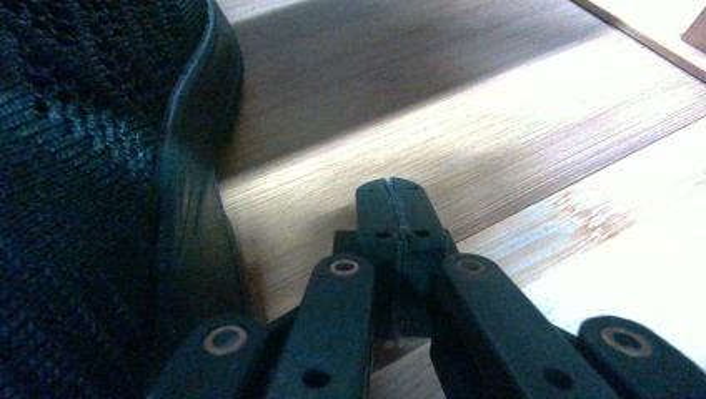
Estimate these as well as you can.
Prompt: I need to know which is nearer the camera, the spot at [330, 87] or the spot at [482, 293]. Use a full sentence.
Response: In the comparison between the spot at [330, 87] and the spot at [482, 293], the closer to the camera is the spot at [482, 293].

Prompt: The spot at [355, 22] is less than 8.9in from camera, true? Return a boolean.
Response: true

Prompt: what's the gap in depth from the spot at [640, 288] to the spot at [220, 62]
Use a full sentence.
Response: Relative to the camera, the spot at [220, 62] is deeper than the spot at [640, 288] by 0.9in.

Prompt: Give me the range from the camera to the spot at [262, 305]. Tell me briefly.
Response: From the lens, the spot at [262, 305] is about 3.9in away.

